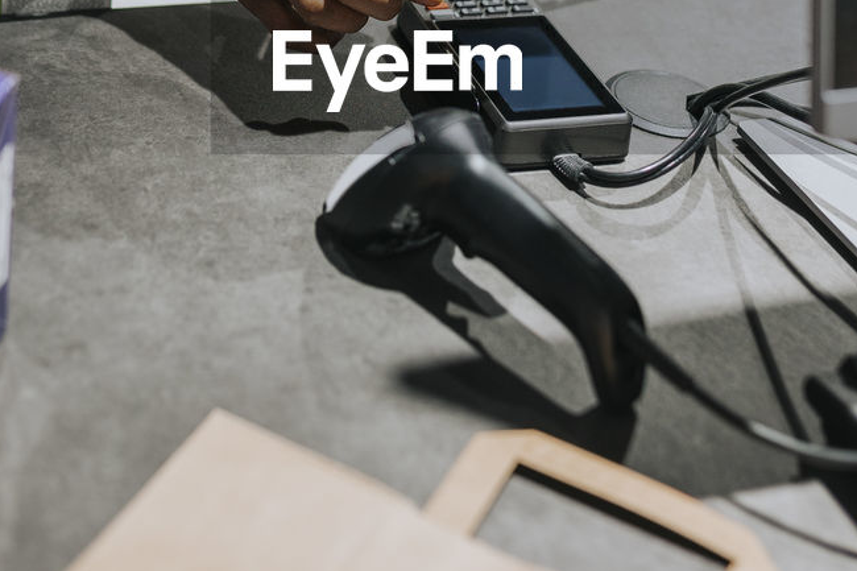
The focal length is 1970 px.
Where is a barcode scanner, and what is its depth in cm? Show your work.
Position in the image: (483, 227)
Opposite edges: (357, 156), (641, 361)
Size in pixels = sqrt((641 - 357)^2 + (361 - 156)^2) = 350 px
Real size ≈ 16.2 cm
Depth = focal length * real size / size in pixels = 1970 * 16.2 / 350 = 91.2 cm
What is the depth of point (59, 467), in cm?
81.4
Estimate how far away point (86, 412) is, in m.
0.837
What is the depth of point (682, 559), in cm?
81.9
